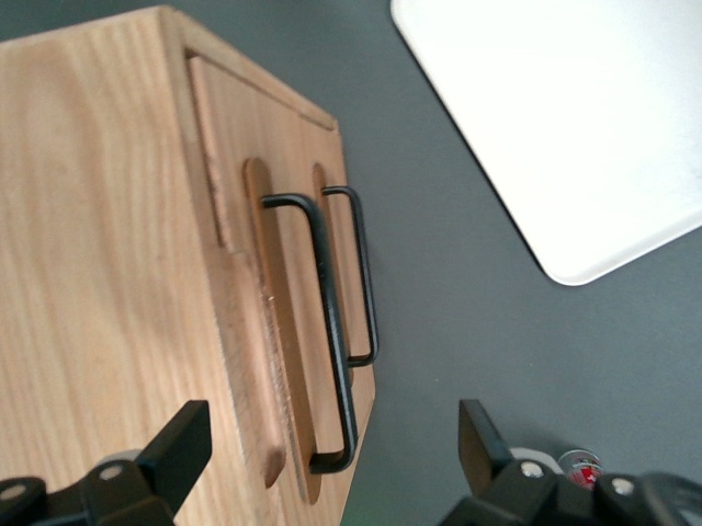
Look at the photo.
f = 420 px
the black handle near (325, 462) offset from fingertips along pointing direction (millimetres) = 90
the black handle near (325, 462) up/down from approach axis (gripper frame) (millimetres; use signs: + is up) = -80
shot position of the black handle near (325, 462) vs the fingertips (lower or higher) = lower
